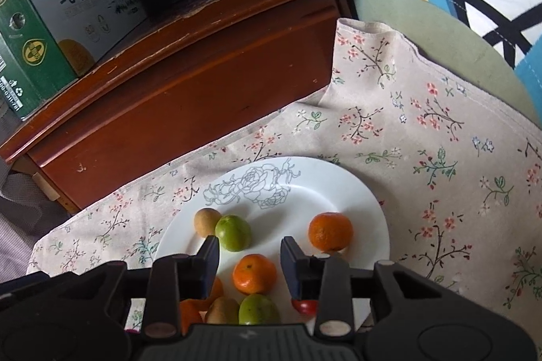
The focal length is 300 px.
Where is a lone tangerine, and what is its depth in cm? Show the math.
Location: (330, 231)
Edge pixels: (307, 233), (353, 233)
Apparent size = 353 − 307 = 46 px
Real size ≈ 3.3 cm
Depth = focal length × real size / apparent size = 300 × 3.3 / 46 = 21.5 cm
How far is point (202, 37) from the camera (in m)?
0.27
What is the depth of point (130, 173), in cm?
37.5
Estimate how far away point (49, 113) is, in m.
0.28
